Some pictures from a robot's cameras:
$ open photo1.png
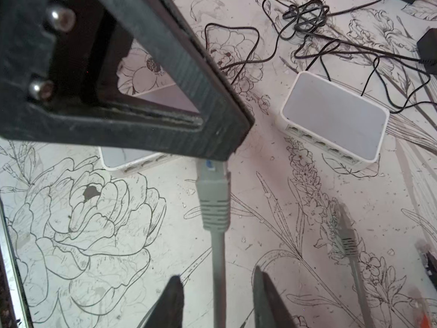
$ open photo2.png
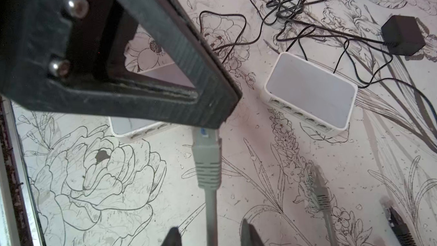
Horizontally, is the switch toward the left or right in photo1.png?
right
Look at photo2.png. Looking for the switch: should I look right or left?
right
